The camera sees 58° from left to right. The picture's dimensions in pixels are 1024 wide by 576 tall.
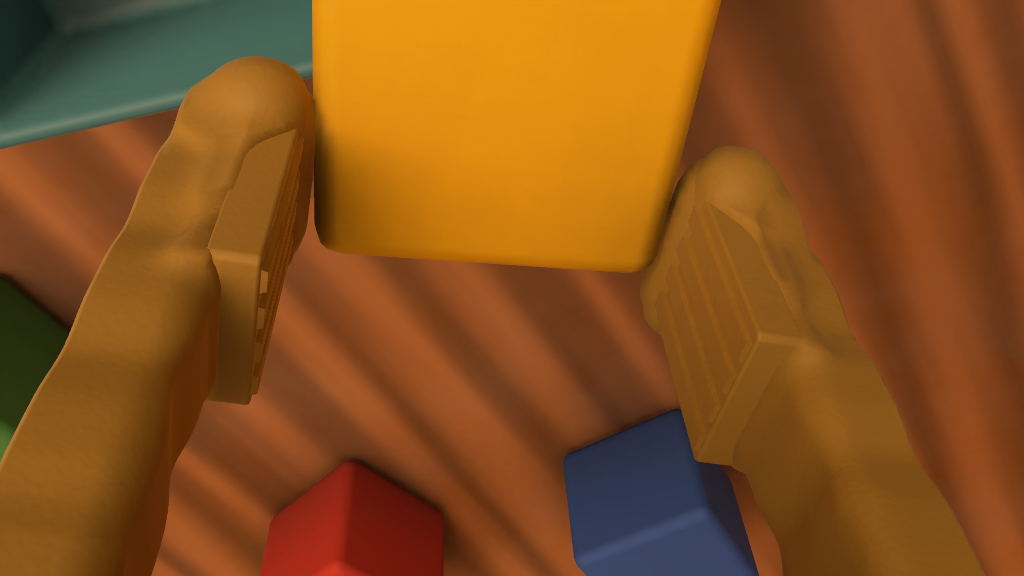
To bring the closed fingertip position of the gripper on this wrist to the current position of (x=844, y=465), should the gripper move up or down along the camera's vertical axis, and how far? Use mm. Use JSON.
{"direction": "down", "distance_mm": 31}

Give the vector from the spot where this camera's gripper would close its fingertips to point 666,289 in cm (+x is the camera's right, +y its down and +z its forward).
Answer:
(2.6, 1.3, 0.1)

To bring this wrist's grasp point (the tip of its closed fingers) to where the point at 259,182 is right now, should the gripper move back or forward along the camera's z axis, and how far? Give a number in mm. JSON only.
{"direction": "back", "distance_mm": 29}

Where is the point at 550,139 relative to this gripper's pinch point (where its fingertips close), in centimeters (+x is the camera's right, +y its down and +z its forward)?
(0.8, -0.7, -1.3)

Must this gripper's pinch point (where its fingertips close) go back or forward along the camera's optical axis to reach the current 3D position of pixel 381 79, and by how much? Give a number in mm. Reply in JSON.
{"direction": "back", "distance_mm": 19}

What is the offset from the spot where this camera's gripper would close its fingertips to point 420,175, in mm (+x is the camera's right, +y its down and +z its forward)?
(-9, -2, -11)

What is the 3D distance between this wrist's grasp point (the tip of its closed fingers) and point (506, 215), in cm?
0.8

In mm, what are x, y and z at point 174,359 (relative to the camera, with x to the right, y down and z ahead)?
(-31, 7, 86)

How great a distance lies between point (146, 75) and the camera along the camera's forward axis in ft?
0.665

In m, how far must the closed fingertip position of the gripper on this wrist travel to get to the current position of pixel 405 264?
0.161

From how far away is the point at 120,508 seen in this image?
71 millimetres

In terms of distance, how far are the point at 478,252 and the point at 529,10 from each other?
36 millimetres

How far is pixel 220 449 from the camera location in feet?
1.116

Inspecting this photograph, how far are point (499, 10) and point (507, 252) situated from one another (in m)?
0.035

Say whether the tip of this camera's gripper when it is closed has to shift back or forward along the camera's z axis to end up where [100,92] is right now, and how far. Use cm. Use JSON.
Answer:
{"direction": "forward", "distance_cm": 6.5}

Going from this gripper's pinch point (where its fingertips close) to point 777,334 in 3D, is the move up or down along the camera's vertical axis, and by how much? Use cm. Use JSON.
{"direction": "down", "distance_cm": 1.8}

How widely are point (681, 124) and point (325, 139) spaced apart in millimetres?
46

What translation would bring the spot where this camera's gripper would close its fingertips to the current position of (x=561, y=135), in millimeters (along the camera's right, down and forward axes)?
(10, -7, -14)

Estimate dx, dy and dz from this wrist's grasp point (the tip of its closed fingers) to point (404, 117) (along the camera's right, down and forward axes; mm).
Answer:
(-11, -9, -16)

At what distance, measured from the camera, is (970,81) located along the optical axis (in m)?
0.264
